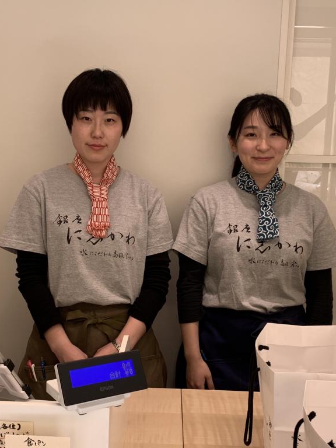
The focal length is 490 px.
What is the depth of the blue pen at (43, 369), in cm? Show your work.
Opposite edges: (43, 358), (44, 380)
True size parallel to the image plane ~ 8.6 cm
Apparent size = sqrt((44 - 43)**2 + (380 - 358)**2) = 22 px
Distance from the camera = focal length * true size / apparent size = 490 * 8.6 / 22 = 191.5 cm
